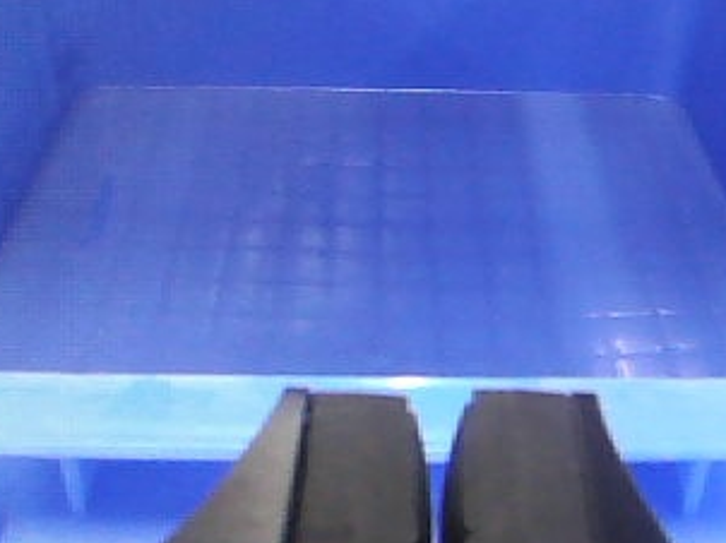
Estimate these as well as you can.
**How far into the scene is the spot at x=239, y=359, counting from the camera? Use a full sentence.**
The spot at x=239, y=359 has a depth from the camera of 40.5 centimeters.

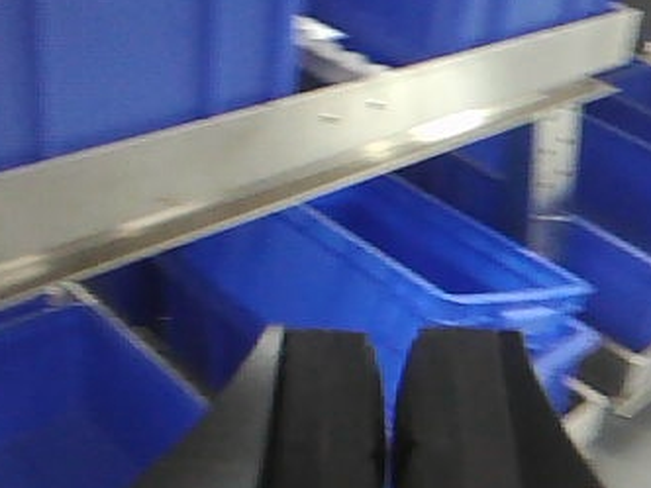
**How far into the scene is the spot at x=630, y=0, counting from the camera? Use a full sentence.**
The spot at x=630, y=0 has a depth from the camera of 125.5 centimeters.

